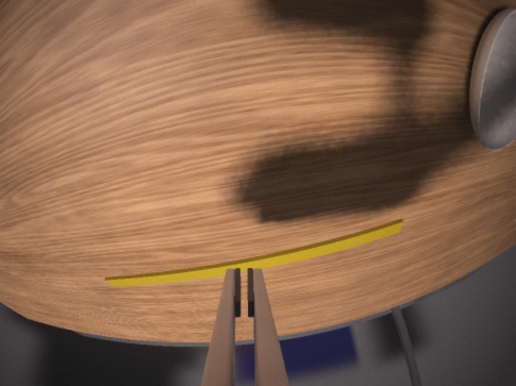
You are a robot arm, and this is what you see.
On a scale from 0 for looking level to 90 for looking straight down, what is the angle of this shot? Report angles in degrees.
46°
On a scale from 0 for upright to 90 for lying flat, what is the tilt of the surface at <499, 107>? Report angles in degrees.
90°
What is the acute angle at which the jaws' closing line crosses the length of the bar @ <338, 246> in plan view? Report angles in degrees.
15°
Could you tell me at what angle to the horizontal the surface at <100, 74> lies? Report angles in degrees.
0°
